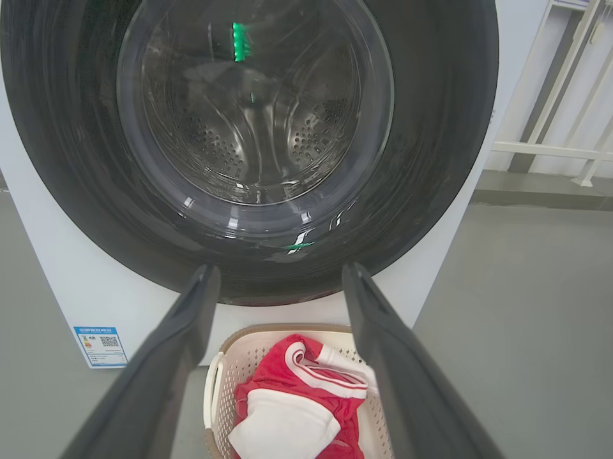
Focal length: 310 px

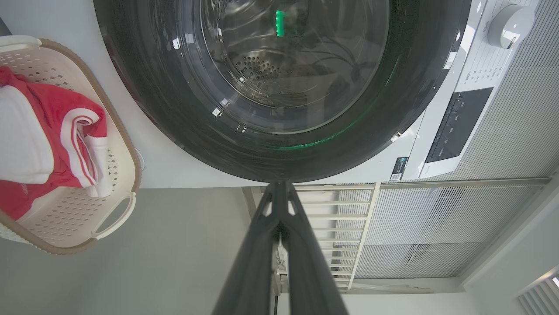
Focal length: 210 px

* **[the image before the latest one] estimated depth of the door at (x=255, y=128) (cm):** 38
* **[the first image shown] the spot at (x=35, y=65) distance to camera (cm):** 25
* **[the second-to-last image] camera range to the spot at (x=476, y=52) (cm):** 29
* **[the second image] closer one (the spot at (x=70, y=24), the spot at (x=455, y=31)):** spot at (x=455, y=31)
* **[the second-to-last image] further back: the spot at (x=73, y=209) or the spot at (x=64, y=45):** spot at (x=73, y=209)
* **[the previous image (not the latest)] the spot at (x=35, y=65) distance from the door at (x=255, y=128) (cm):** 23
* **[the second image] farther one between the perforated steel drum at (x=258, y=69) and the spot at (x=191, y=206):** spot at (x=191, y=206)
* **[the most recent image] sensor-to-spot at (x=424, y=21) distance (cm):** 25
